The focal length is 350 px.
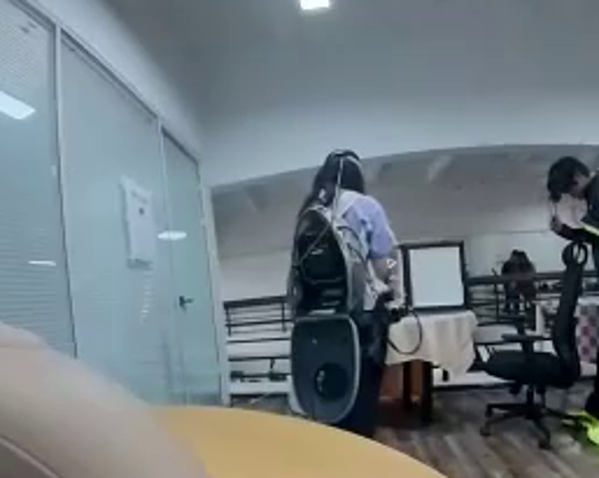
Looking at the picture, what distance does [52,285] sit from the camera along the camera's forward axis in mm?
1074

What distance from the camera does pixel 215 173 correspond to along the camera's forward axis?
135.19 inches

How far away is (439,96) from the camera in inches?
137.56

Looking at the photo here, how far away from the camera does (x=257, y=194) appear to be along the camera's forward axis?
518.3 cm

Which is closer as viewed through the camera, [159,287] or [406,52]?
[159,287]

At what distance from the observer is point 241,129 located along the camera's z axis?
350.2 centimetres

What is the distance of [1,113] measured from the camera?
959 millimetres

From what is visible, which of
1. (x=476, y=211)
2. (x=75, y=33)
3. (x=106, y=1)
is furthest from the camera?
(x=476, y=211)

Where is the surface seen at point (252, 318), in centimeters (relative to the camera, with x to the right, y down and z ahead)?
(-50.0, 88.3, 393.3)

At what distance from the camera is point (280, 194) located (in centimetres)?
521.1

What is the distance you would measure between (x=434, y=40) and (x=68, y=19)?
3.284 metres

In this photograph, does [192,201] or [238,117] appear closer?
[192,201]

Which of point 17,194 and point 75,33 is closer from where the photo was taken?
point 17,194

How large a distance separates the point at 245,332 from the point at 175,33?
10.289 ft

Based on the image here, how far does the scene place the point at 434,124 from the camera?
11.310 feet

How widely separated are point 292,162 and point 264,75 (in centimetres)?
95.0

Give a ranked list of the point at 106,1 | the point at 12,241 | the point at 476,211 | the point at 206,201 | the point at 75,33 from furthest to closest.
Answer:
the point at 476,211
the point at 206,201
the point at 106,1
the point at 75,33
the point at 12,241

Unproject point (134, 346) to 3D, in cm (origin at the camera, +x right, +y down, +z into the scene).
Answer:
(-82.2, 53.2, 159.0)

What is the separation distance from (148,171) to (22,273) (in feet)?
4.355

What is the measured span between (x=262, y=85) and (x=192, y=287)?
2181mm

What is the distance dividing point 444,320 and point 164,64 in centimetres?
274.3

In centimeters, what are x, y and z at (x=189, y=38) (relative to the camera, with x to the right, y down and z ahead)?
(-89.7, -194.1, 318.2)

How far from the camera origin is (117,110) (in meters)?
1.855
